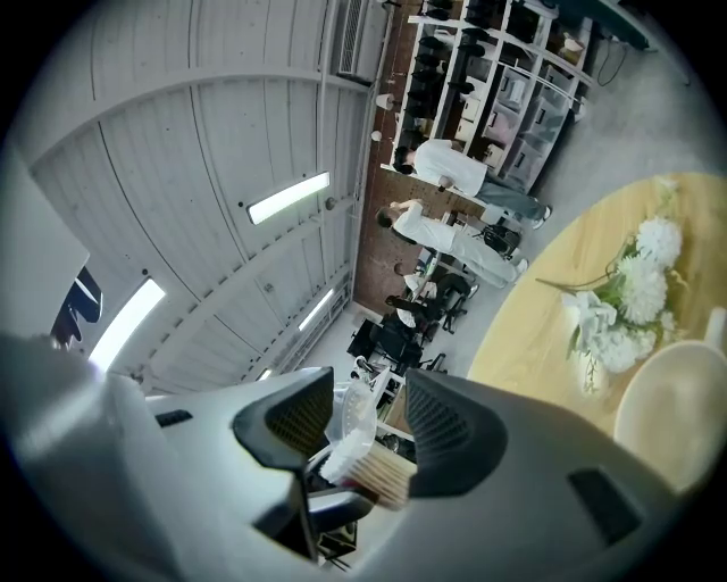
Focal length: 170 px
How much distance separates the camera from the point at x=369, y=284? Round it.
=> Approximately 5.0 m
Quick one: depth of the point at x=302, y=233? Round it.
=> Approximately 2.5 m
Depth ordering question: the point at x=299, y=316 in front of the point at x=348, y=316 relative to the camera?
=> Yes
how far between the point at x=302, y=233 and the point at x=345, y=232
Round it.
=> Approximately 1.7 m
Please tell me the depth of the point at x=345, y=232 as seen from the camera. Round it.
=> Approximately 4.0 m
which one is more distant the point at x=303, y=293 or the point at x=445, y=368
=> The point at x=303, y=293
